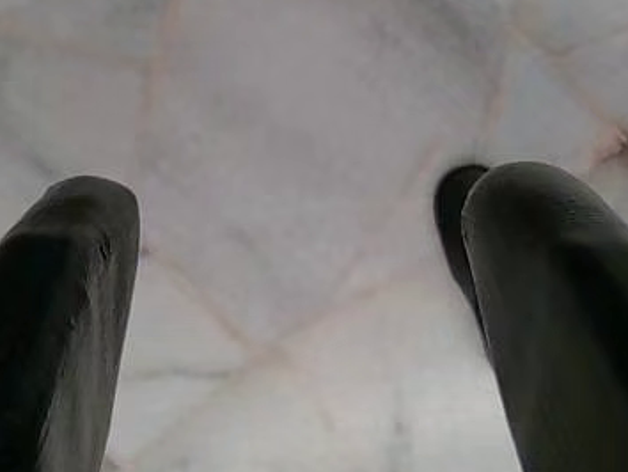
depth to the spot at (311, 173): 64.1 cm
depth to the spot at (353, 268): 65.4 cm
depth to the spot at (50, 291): 6.8 cm
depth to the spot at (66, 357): 6.5 cm
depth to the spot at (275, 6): 61.6 cm
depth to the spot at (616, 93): 60.3 cm
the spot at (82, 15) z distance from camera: 63.3 cm
